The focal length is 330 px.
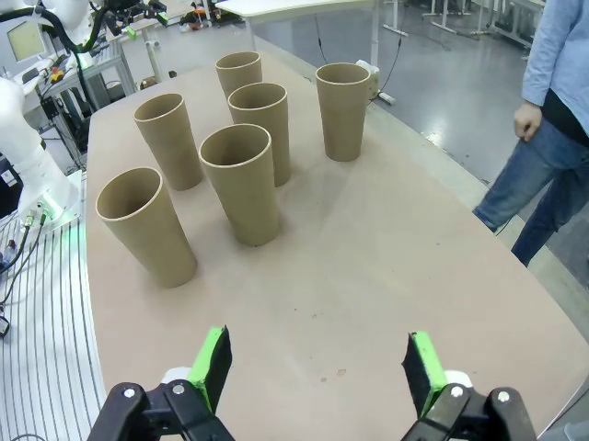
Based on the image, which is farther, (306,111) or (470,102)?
(470,102)

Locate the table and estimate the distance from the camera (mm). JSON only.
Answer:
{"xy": [386, 266], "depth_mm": 442}

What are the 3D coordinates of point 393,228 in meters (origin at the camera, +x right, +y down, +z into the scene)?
(0.150, -0.005, 0.485)

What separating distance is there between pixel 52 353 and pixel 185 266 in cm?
41.4

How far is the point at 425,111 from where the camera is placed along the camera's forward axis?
2.399m

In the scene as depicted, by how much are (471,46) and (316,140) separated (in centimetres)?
436.1

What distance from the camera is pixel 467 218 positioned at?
1.586 ft

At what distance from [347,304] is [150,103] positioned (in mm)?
455

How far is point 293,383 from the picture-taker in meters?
0.355

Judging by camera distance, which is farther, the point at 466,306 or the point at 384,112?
the point at 384,112

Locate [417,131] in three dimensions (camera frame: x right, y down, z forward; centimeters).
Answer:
(90.4, -73.3, 223.2)

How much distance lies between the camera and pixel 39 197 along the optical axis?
0.704 meters

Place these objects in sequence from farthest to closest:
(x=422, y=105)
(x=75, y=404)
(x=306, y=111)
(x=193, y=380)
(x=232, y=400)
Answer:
(x=422, y=105)
(x=306, y=111)
(x=75, y=404)
(x=232, y=400)
(x=193, y=380)

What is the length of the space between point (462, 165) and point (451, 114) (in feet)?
2.245

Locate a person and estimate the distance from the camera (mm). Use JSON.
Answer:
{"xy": [552, 111], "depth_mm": 657}

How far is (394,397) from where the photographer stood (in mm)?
331

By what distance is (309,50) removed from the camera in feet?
10.888

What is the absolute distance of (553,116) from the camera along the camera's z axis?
661 millimetres

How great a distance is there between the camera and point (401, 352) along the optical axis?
0.365 meters
